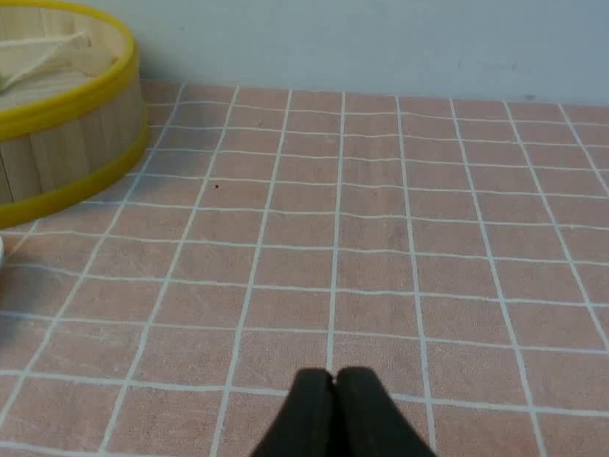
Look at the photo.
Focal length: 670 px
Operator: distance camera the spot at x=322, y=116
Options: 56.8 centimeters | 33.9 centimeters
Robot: 56.8 centimeters
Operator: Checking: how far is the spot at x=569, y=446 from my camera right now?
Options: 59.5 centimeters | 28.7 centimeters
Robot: 28.7 centimeters
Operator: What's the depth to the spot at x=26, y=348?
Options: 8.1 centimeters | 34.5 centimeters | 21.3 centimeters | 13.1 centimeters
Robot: 34.5 centimeters
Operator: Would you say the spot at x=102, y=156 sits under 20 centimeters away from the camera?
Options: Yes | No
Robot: No
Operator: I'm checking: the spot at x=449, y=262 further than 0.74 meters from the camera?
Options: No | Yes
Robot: No
